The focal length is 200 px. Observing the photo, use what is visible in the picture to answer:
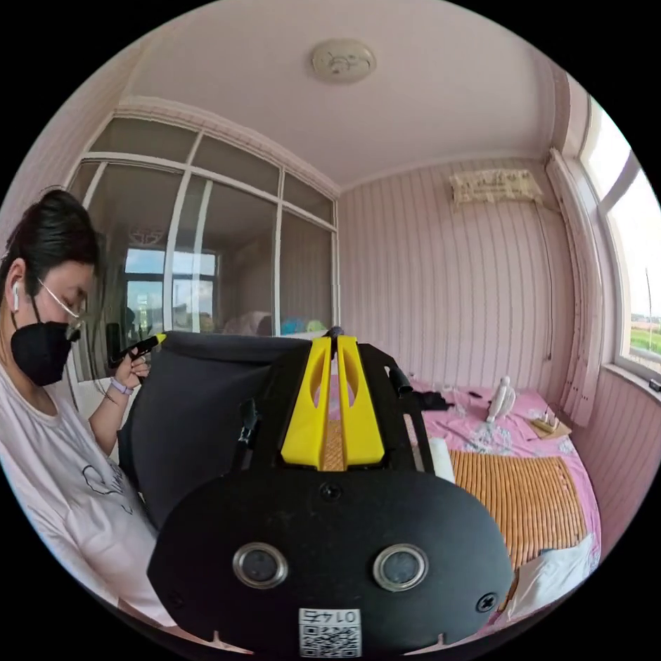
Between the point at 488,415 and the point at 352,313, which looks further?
the point at 352,313

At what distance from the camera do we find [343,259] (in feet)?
8.402

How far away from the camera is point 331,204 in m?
2.445

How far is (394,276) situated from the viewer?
2.160 meters

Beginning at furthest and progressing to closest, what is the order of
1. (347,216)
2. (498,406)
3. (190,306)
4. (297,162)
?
(347,216)
(297,162)
(190,306)
(498,406)

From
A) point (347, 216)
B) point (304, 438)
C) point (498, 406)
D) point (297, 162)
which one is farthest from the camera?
point (347, 216)

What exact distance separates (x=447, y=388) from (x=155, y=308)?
8.578 feet

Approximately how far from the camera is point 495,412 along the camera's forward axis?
3.373ft

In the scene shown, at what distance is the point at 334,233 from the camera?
8.289ft

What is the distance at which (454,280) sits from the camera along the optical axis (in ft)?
5.700

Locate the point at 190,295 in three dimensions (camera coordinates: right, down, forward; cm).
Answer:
(-107.1, -27.1, 127.7)

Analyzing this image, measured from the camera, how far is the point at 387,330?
2284 millimetres

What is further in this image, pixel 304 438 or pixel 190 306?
pixel 190 306

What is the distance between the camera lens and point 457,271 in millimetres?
1709

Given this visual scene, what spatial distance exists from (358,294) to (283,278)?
98.7 centimetres

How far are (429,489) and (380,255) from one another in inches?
97.02

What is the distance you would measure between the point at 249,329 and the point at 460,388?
2.152 metres

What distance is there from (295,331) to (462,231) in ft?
6.955

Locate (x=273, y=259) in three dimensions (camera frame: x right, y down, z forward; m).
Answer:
(-0.566, -0.706, 1.849)

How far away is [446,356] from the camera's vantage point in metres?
1.874

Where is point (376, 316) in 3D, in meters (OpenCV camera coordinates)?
(0.563, -0.168, 2.358)

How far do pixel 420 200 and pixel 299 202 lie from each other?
141.0cm

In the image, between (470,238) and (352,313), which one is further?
(352,313)
